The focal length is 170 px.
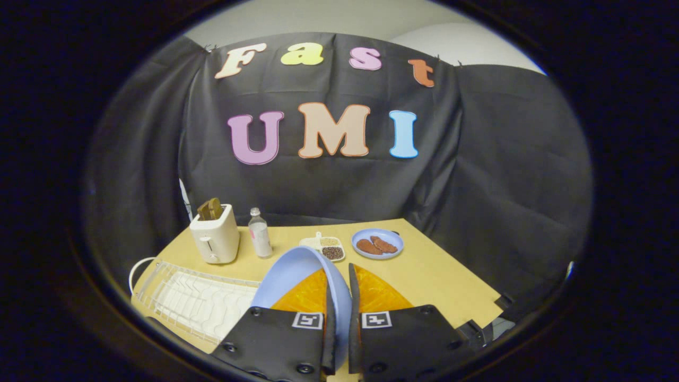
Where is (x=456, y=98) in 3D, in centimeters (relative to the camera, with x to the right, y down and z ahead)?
(71.7, -72.6, 73.6)

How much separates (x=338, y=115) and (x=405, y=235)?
70.7cm

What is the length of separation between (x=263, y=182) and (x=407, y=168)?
0.745 metres

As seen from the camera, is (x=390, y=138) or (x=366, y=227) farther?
(x=390, y=138)

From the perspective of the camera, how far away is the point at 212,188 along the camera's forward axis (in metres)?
0.743

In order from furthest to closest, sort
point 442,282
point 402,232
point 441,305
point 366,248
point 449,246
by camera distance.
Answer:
point 449,246
point 402,232
point 366,248
point 442,282
point 441,305

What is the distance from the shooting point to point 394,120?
2.603ft

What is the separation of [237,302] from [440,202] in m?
1.094

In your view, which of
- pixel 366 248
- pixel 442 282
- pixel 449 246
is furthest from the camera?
pixel 449 246

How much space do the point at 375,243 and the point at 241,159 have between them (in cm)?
77.0

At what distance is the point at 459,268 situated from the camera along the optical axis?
1.507 ft

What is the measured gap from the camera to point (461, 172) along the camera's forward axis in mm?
849

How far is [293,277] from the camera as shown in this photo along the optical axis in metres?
0.215

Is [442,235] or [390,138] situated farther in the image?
[442,235]

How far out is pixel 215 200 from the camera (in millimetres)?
496

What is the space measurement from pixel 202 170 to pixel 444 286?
1.204m

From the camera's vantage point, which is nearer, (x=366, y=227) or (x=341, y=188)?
(x=366, y=227)

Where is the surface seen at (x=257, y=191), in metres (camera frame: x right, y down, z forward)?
(-0.443, -0.042, 0.817)

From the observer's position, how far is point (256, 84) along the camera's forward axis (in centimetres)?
63.4

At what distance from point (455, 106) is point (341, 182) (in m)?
0.905

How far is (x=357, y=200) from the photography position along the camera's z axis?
0.890 meters

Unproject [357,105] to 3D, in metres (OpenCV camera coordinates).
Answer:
(0.070, -0.534, 0.752)

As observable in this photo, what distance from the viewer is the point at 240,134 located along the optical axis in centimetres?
71.2
